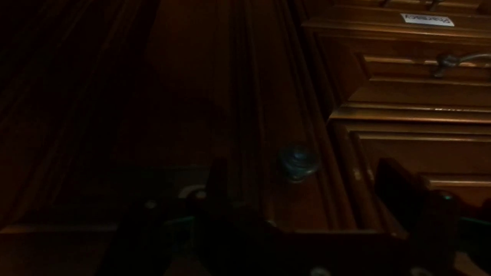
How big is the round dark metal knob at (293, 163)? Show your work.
Real size ~ 2.5 cm
Endpoints: (281, 171), (313, 152)
Size in the image = sqrt((313 - 281)**2 + (171 - 152)**2) = 37 px
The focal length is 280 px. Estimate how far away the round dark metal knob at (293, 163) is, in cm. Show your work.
Depth = focal length * real size / size in the image = 280 * 2.5 / 37 = 18.9 cm
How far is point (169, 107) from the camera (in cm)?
24.3
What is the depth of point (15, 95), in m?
0.234
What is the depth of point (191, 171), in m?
0.201
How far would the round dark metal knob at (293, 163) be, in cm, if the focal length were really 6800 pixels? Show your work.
Depth = focal length * real size / size in the image = 6800 * 2.5 / 37 = 459.5 cm
